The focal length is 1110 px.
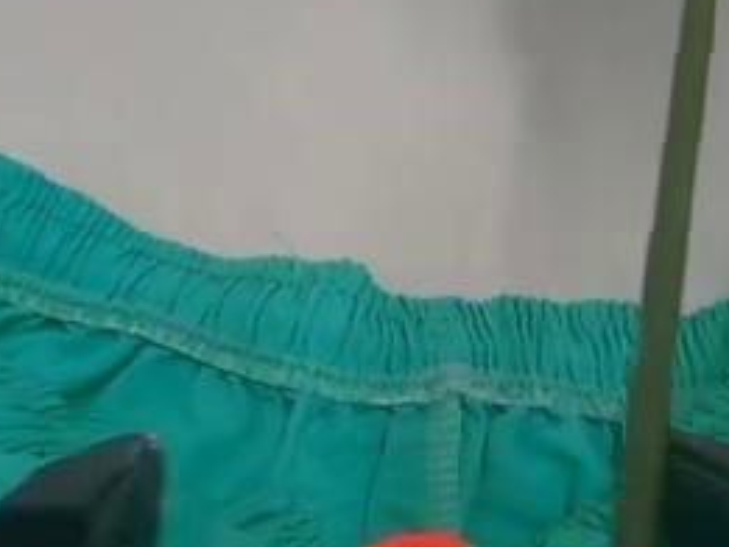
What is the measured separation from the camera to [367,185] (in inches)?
9.42

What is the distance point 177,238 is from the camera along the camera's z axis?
227 millimetres

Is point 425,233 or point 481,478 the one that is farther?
point 425,233

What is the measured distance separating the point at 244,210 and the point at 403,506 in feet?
0.266

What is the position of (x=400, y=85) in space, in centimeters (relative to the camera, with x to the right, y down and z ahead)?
(0.8, -4.4, 26.3)

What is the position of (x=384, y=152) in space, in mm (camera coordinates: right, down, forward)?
(4, -26, 246)

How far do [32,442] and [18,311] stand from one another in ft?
0.147

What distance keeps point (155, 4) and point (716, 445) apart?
0.223 metres

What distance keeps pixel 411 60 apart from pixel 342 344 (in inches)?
3.73

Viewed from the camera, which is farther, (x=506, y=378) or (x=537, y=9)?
(x=537, y=9)

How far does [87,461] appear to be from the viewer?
9.3 centimetres

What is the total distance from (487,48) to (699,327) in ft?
0.325

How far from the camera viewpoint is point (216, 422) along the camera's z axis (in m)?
0.192

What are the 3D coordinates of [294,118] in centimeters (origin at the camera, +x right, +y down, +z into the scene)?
(-1.6, -3.5, 25.4)

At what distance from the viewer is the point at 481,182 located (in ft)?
0.789

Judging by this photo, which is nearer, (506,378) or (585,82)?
(506,378)

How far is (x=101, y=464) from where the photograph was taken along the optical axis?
9.1cm

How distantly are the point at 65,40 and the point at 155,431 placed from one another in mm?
124

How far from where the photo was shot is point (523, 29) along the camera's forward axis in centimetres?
27.8

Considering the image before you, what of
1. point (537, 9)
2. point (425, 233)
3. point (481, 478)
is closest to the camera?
point (481, 478)

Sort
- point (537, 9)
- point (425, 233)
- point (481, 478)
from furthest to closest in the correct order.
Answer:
point (537, 9), point (425, 233), point (481, 478)

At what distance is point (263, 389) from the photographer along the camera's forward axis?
19.8 centimetres

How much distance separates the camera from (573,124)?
0.833 feet
